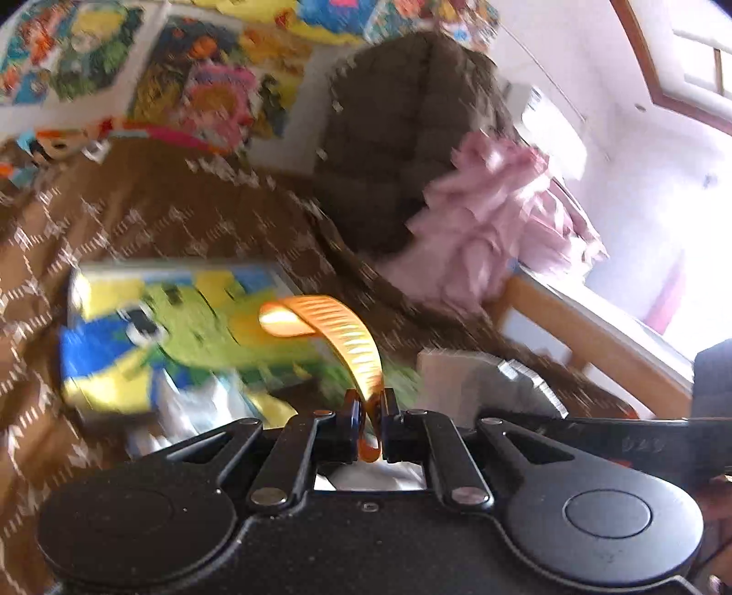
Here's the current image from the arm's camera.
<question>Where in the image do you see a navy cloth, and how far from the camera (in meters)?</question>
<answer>Can't see any navy cloth.</answer>
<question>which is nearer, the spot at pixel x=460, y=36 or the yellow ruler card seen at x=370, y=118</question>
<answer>Not visible.</answer>
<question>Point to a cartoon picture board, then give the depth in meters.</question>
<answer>x=174, y=330, 0.41 m</answer>
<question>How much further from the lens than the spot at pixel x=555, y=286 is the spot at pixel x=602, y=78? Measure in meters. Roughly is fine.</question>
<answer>1.01 m.</answer>
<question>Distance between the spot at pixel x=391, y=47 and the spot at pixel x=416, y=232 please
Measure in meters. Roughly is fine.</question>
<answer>0.55 m.</answer>
